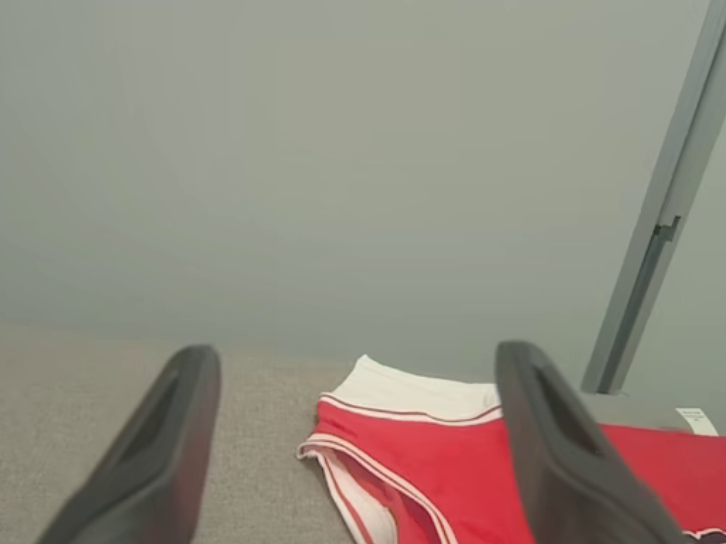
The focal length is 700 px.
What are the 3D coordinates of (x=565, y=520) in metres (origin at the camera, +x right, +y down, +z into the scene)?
(0.023, 0.028, 0.077)

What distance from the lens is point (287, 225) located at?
832mm

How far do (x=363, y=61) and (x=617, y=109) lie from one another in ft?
1.033

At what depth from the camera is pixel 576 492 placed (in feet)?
0.247

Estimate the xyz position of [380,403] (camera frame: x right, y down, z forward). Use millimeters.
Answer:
(12, 94, 491)

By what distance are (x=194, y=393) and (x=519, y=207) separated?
0.808m

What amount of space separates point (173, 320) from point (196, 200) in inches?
6.00

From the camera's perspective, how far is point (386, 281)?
87.2cm

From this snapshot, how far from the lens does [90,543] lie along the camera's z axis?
0.071 meters

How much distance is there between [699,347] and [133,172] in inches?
31.00

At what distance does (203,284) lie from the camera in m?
0.841

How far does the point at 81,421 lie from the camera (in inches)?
15.73

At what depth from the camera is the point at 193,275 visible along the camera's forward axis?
83.5cm

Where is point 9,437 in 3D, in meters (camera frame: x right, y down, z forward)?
(-0.191, 0.089, 0.369)

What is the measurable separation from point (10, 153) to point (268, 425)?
513 mm

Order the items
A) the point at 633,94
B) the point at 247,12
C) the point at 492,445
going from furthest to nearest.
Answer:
the point at 633,94
the point at 247,12
the point at 492,445

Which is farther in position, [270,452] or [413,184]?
[413,184]

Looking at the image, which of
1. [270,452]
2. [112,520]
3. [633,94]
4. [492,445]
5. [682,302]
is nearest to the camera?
[112,520]

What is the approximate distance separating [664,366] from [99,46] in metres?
0.831

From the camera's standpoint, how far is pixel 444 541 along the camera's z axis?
33.5 centimetres

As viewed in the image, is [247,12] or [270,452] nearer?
[270,452]

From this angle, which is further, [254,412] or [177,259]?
[177,259]

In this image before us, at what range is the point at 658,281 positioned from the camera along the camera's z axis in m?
0.936
